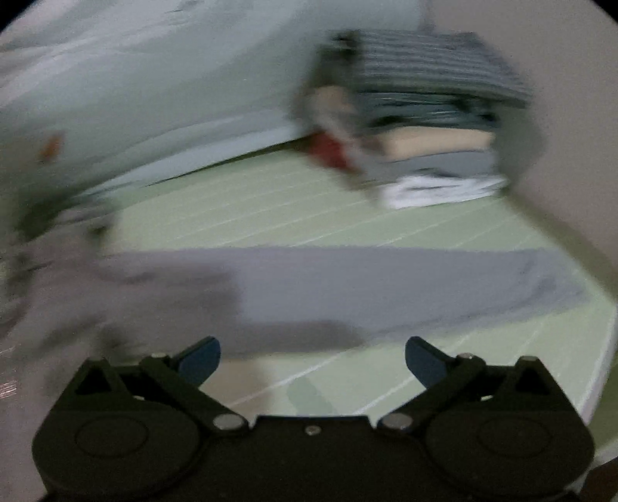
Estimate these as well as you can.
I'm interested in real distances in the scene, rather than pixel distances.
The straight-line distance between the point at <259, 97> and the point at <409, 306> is 42.1cm.
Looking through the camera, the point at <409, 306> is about 24.9cm away.
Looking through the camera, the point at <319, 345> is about 22.0cm away.
